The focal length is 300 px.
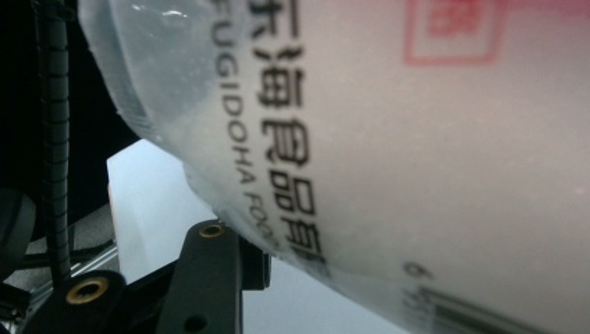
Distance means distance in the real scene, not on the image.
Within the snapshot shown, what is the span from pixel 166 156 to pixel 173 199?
0.07 m

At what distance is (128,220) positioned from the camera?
0.905 ft

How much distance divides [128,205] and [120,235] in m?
0.03

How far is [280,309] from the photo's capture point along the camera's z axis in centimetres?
18.5

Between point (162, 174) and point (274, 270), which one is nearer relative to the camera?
point (274, 270)

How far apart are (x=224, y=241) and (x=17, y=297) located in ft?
5.06

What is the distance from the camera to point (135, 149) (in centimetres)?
34.7

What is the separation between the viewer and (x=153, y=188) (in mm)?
294

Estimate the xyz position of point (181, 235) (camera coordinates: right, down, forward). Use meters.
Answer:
(-0.092, 0.056, 0.245)

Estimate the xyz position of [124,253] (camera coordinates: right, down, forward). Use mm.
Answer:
(-142, 73, 251)

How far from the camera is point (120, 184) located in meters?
0.32

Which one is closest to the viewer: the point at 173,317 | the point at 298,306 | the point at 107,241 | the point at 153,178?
the point at 173,317

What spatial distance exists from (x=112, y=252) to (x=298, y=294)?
1.24 m

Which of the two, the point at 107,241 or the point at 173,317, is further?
the point at 107,241

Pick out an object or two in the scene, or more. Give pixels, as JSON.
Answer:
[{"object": "printed pouch", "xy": [418, 139]}]

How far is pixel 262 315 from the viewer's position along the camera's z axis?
186 millimetres

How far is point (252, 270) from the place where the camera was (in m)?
0.09

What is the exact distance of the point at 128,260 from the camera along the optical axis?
0.25 meters
